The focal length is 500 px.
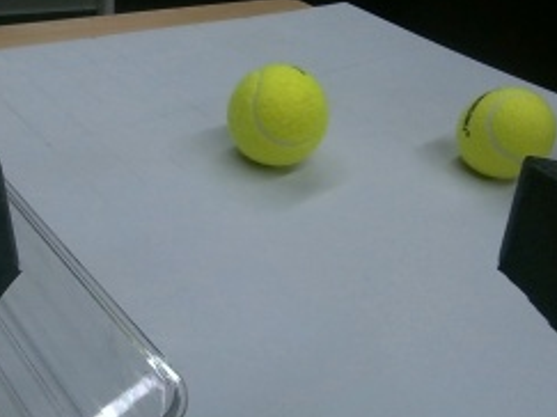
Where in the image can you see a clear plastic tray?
(97, 308)

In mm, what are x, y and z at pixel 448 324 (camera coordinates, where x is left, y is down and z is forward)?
(-86, 59, 262)

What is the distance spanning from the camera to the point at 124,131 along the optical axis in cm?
33.7

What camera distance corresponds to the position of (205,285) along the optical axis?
0.243 metres

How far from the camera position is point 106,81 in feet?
1.279

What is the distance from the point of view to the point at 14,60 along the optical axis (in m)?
0.385

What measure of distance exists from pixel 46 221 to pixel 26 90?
0.152 meters

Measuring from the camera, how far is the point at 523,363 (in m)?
0.252

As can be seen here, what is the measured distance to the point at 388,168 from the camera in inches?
14.76

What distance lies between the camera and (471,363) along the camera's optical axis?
0.244 meters

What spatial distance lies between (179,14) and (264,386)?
503 mm

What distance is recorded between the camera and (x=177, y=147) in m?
0.336

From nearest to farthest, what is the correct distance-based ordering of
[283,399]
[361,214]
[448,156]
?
1. [283,399]
2. [361,214]
3. [448,156]

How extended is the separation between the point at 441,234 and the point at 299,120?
11.5 centimetres

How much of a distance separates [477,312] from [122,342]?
0.207 metres

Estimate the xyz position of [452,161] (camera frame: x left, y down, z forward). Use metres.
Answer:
(-0.136, -0.037, 0.406)

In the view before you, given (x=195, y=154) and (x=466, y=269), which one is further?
(x=195, y=154)

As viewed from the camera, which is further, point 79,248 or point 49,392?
point 79,248
